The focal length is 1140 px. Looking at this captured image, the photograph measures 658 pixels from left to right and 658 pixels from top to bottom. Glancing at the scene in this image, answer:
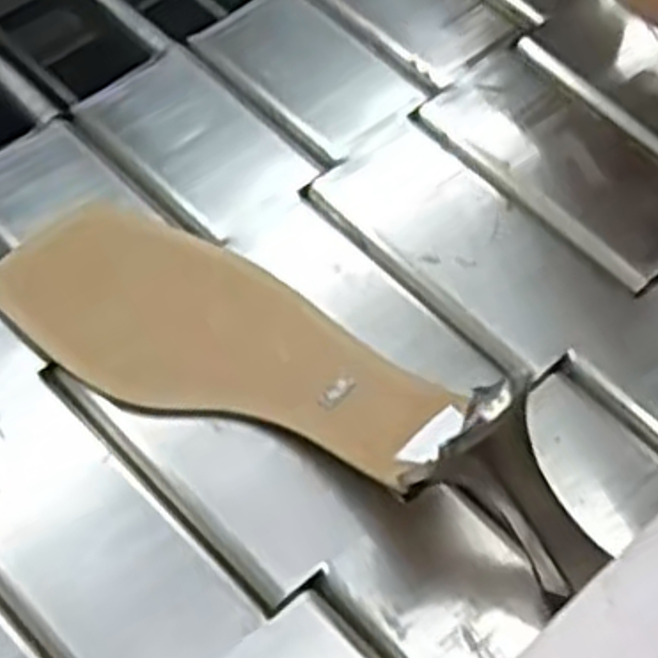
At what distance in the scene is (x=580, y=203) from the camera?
477 millimetres

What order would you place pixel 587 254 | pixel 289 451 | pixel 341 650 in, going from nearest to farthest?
pixel 341 650 → pixel 289 451 → pixel 587 254

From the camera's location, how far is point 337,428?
39.1 centimetres

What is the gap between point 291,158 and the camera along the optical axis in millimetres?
481

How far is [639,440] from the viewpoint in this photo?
0.411 metres

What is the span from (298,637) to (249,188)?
7.52 inches

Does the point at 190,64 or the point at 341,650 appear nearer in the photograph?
the point at 341,650

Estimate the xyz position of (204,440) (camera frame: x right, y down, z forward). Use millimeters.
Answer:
(-44, 40, 402)

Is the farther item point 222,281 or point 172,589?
point 222,281

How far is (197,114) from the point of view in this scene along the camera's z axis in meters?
0.491

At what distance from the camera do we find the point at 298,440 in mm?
402

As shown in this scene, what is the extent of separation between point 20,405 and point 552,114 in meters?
0.259

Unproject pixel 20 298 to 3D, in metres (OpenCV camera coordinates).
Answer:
(-0.115, -0.011, 0.428)

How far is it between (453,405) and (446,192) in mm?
123

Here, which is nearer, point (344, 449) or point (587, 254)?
point (344, 449)

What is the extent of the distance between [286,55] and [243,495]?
21.6 centimetres

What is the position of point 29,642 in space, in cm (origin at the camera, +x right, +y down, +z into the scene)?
(-9.7, 10.2, 36.1)

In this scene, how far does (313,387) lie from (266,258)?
7.0cm

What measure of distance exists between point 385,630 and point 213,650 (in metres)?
0.057

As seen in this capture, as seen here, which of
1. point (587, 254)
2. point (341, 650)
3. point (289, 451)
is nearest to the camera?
point (341, 650)

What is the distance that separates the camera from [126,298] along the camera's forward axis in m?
0.426

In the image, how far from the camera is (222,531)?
38.5 centimetres

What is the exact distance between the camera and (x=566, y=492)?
15.65 inches
